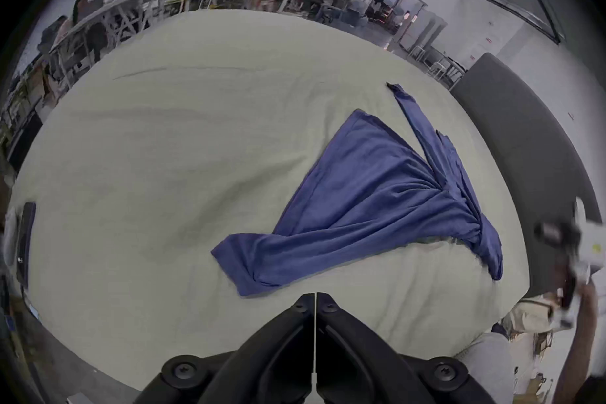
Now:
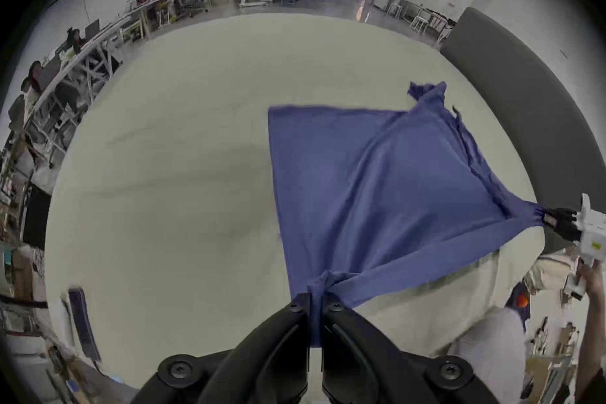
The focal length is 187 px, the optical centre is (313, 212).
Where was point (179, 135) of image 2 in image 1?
[177, 86]
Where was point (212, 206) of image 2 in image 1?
[179, 149]
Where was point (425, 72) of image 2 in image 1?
[433, 102]
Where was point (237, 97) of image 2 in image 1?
[244, 68]
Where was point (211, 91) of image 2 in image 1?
[222, 60]
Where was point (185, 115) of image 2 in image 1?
[190, 72]
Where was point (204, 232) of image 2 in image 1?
[160, 173]
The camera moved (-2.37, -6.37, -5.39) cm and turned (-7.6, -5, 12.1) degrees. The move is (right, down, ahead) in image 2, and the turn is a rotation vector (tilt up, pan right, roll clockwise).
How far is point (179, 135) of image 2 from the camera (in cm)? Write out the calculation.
In image 1: (177, 86)
Lens distortion: too large to triangulate
Estimated depth: about 28.8 cm
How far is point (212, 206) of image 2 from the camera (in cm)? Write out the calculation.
In image 1: (179, 149)
Lens distortion: too large to triangulate
Estimated depth: about 25.8 cm
